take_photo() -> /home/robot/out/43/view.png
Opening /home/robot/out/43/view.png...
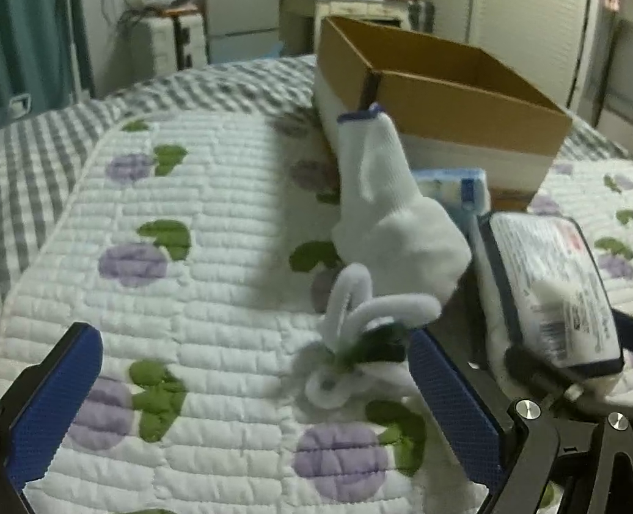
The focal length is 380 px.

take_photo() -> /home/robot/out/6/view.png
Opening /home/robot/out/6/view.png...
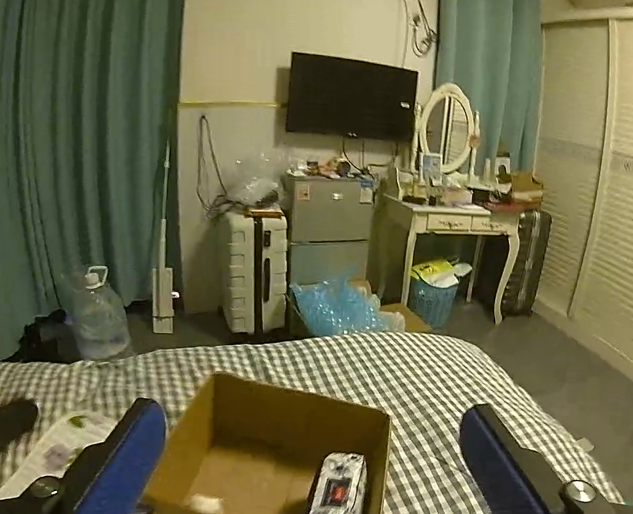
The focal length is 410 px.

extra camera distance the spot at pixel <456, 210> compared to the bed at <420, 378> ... 1.37 m.
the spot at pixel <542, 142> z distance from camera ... 2.36 m.
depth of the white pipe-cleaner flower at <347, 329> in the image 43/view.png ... 0.18 m.
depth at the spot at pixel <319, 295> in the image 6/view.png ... 1.68 m.
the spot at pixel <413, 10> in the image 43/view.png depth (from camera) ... 1.98 m.
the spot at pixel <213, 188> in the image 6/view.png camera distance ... 2.05 m.
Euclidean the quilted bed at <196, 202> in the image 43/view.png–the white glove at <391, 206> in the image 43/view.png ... 0.14 m.
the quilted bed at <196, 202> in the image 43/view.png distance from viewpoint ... 0.27 m.
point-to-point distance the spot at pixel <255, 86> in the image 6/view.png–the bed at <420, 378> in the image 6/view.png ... 1.77 m.
